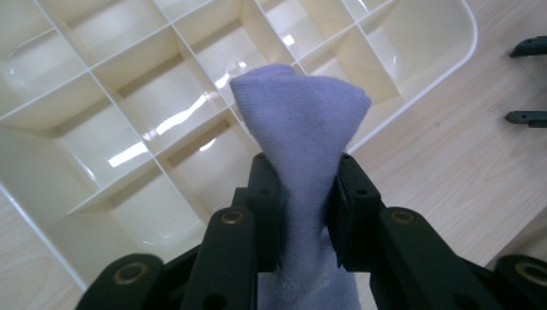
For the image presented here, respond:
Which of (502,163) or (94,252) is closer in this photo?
(94,252)

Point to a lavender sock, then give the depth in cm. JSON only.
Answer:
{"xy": [303, 129], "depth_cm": 8.2}

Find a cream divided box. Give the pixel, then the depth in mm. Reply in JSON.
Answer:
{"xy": [97, 116], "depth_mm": 207}

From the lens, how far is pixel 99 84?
166 mm

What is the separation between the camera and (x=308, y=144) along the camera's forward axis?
84 millimetres

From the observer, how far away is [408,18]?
0.236 m

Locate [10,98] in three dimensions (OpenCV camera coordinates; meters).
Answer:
(-0.179, -0.038, 0.189)

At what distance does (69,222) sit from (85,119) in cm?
8.4

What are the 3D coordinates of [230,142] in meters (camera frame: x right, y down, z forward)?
(-0.035, -0.010, 0.228)

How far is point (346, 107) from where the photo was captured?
82 mm

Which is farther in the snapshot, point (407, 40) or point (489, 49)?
point (489, 49)

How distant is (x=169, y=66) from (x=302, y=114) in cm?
17.4

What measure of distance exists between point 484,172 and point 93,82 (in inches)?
14.15

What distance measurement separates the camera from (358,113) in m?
0.085

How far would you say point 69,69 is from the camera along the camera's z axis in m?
0.204

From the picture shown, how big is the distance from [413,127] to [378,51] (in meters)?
0.080

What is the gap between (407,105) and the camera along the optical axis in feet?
0.581

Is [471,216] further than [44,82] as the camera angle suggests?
Yes

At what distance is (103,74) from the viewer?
179 mm
